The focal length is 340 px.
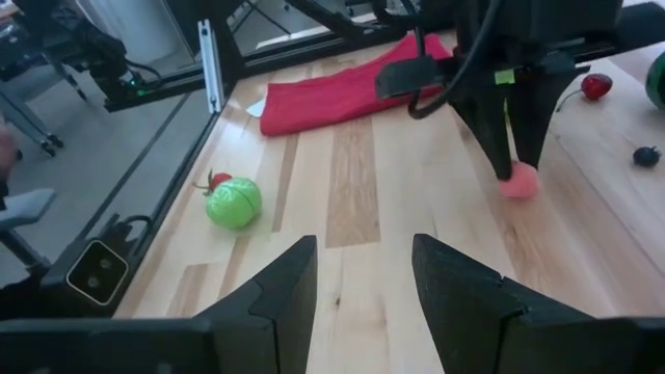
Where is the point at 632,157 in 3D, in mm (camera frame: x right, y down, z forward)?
(234, -25, 264)

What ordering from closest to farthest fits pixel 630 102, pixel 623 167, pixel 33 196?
pixel 623 167, pixel 630 102, pixel 33 196

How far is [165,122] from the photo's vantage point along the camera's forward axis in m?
2.606

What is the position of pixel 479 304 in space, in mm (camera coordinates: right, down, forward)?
(28, 22, 66)

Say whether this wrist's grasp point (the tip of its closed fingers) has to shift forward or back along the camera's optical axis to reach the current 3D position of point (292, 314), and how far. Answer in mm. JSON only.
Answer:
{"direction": "back", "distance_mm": 40}

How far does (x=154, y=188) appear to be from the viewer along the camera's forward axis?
16.02 inches

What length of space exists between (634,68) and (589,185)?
18.6 centimetres

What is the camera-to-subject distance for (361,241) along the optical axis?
0.273 meters

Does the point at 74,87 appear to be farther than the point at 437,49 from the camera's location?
Yes

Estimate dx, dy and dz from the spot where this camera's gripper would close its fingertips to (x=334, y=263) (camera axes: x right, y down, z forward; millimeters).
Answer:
(-11, 39, 155)

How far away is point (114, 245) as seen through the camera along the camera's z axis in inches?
11.74

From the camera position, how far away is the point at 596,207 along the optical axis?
0.241 metres

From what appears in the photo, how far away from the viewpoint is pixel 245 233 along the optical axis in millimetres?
314

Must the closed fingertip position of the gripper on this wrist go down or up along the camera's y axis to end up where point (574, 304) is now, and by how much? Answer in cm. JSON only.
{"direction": "down", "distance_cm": 5.0}

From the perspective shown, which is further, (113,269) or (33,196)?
(33,196)

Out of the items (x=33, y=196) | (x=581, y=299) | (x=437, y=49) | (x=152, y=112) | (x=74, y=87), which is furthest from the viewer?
(x=74, y=87)

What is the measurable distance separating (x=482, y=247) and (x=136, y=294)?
288mm

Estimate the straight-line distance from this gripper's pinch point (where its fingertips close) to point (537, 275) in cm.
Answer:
16.5

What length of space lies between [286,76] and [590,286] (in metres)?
0.496

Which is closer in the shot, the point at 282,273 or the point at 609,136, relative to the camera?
the point at 282,273

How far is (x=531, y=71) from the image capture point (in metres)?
0.225

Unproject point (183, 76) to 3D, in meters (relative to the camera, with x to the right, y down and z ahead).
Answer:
(-0.287, -0.215, 0.639)

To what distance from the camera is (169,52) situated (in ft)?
11.868

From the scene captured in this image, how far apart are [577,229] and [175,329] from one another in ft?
0.888

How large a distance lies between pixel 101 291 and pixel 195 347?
11.95 inches

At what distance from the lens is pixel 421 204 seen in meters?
0.285

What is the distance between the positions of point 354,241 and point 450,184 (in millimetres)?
98
